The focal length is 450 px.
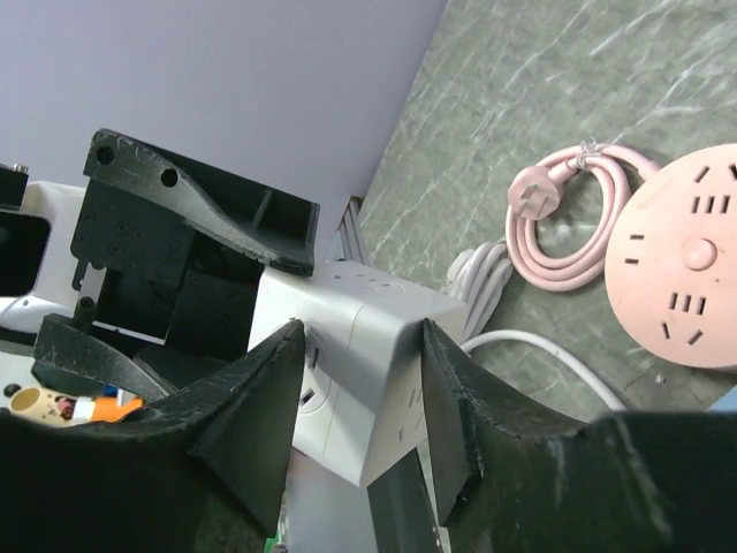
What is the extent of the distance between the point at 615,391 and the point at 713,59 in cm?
18.9

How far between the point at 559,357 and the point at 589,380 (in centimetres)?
2.8

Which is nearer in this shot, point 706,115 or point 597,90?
point 706,115

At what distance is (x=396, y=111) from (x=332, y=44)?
0.138 m

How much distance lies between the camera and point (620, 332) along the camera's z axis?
265 millimetres

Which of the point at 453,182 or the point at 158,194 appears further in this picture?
the point at 453,182

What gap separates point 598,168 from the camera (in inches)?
11.32

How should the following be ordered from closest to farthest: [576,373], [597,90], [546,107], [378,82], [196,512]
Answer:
[196,512], [576,373], [597,90], [546,107], [378,82]

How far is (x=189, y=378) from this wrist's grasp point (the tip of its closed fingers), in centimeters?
8.3

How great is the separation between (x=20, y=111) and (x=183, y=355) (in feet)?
2.020

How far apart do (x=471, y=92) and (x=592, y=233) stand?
24.6 centimetres

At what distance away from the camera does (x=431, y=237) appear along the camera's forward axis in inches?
19.91

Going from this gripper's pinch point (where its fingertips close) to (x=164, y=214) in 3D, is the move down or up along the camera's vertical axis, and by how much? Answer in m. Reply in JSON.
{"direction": "up", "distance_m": 0.046}

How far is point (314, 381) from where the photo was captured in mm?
147

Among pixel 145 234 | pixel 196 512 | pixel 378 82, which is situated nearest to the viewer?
pixel 196 512

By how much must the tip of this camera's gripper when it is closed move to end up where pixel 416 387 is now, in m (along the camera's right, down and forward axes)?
(0.019, 0.020, 0.004)

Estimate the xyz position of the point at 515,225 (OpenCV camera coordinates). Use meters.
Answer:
(0.107, -0.037, 0.349)

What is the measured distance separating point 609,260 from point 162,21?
606 millimetres

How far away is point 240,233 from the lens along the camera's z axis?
0.520 feet

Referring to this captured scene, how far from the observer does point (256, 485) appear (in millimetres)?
92

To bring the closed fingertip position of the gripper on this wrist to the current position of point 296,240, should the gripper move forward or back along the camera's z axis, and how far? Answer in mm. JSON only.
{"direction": "forward", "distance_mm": 29}

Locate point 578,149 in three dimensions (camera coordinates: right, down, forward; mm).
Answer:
(135, -84, 302)

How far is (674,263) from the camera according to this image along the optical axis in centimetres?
21.1

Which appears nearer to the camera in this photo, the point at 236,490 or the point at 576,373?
the point at 236,490

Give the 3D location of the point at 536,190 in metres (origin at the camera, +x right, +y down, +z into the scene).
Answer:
(0.110, -0.058, 0.313)

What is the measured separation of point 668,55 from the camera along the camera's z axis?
26.5cm

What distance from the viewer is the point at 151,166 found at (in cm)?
18.5
